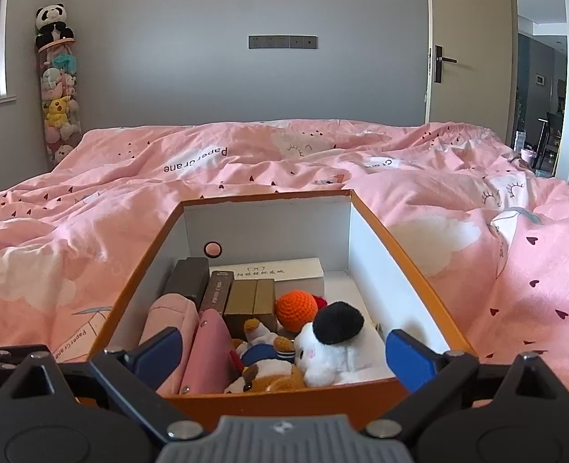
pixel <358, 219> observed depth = 39.6 centimeters
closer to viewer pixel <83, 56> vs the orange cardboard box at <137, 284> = The orange cardboard box at <137, 284>
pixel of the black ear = <338, 323>
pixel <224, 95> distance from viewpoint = 203.7 centimeters
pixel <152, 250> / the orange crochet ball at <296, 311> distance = 14.8 centimeters
